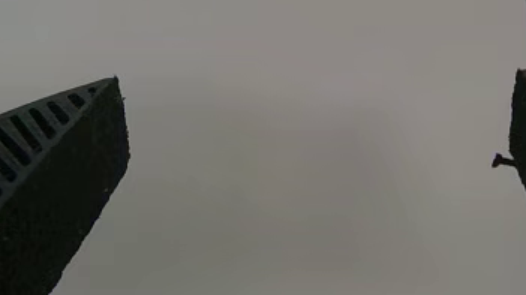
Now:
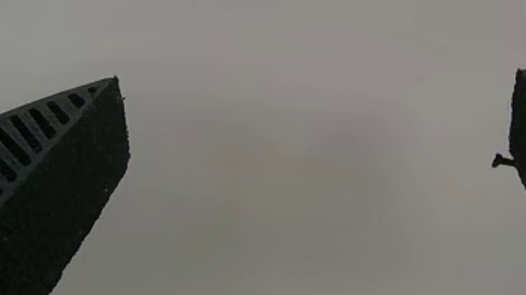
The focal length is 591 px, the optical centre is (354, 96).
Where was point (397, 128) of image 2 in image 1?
[398, 128]
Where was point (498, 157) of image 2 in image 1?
[498, 158]
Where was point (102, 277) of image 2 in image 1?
[103, 278]
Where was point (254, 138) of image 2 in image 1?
[254, 139]
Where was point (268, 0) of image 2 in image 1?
[269, 1]
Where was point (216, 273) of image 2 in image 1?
[217, 274]
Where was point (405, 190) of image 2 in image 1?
[405, 191]
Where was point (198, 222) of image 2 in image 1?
[199, 223]
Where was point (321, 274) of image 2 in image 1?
[322, 275]
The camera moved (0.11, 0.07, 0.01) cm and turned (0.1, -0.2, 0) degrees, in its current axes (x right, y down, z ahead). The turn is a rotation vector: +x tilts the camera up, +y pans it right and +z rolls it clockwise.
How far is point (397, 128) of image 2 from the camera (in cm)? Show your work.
In image 1: (398, 128)
Lens distortion: small
With the camera's turn undone = (398, 128) rotated by (-0.1, 0.2, 0) degrees = (400, 129)
Shift in x = 400 - 397 = 3 px, too small to triangulate
Estimated depth ≈ 31.5 cm
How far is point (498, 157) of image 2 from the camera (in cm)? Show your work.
In image 1: (498, 158)
Lens distortion: small
With the camera's turn undone = (498, 158) rotated by (-0.1, 0.2, 0) degrees = (500, 159)
Shift in x = 500 - 498 = 2 px, too small to triangulate
Estimated depth ≈ 30.1 cm
